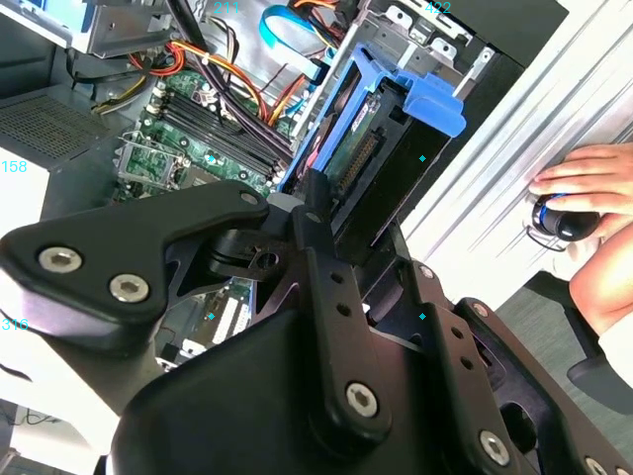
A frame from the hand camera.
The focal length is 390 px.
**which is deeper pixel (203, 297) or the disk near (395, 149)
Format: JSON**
{"result": "pixel (203, 297)"}

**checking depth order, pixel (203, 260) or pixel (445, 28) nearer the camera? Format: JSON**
{"result": "pixel (203, 260)"}

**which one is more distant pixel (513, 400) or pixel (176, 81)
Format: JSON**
{"result": "pixel (176, 81)"}

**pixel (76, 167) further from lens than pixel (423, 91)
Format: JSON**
{"result": true}

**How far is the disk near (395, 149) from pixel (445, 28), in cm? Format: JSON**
{"result_cm": 15.5}

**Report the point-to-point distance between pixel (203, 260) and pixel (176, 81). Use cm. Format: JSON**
{"result_cm": 36.0}

